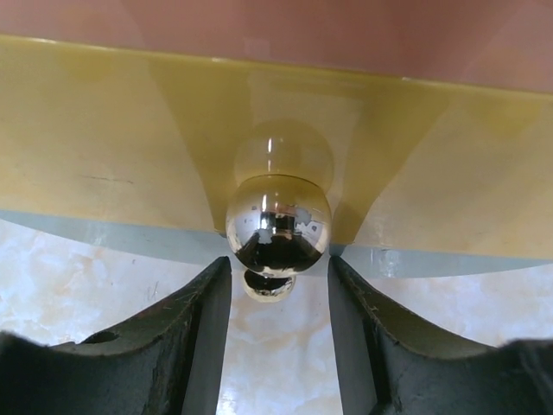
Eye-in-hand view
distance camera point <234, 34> Approximately 0.068 metres.
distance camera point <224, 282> Approximately 0.124 metres.
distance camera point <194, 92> Approximately 0.078 metres.
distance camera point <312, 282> Approximately 0.212 metres.
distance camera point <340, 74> Approximately 0.070 metres.
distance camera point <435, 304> Approximately 0.208 metres.
